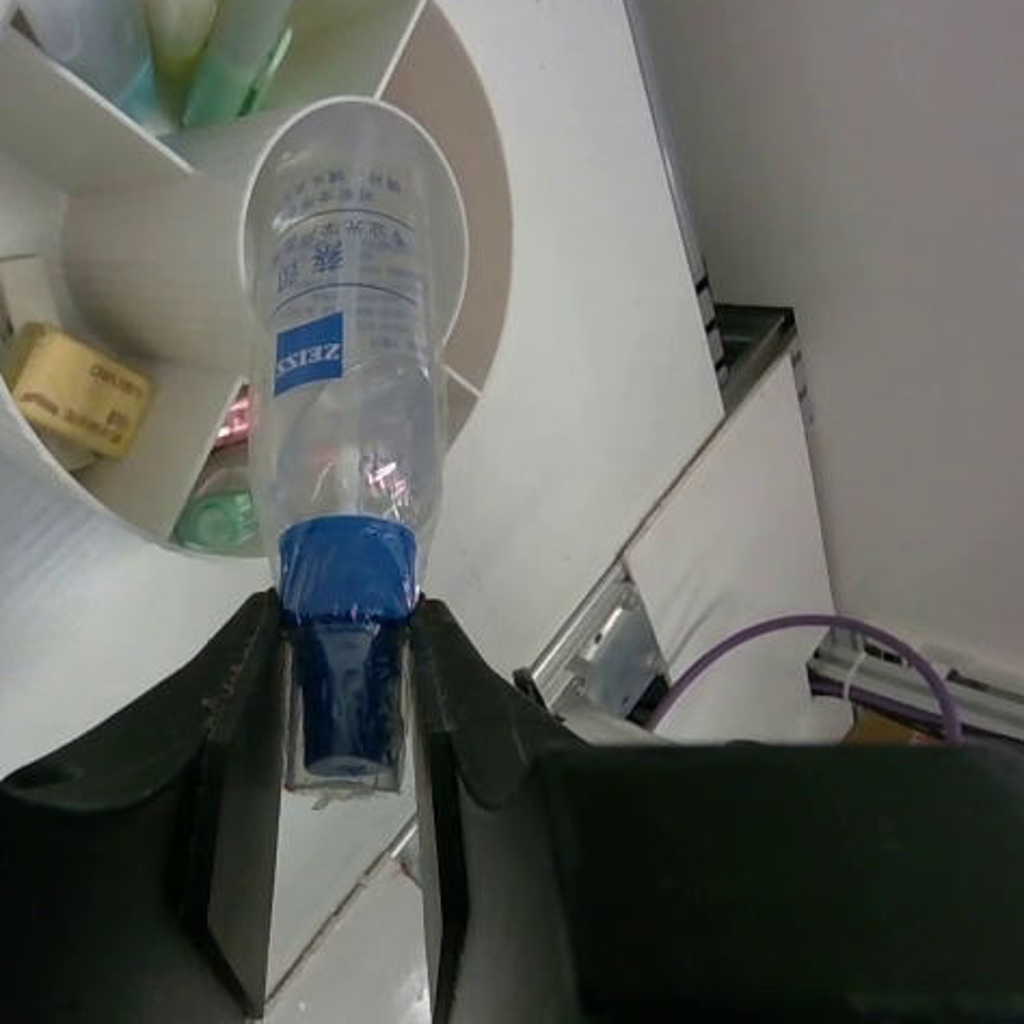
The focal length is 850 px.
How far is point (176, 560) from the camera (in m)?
0.297
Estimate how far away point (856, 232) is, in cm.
47.0
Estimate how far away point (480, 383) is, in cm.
24.5
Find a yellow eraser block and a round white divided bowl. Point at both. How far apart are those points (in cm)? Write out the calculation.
Yellow eraser block: at (74, 396), depth ≈ 20.3 cm
Round white divided bowl: at (18, 165), depth ≈ 21.4 cm
Gap in the image plane ≈ 6.3 cm
Depth gap = 21.4 − 20.3 = 1.1 cm
Total distance = √(gap in the image plane² + depth gap²) = √(6.3² + 1.1²) = 6.4 cm
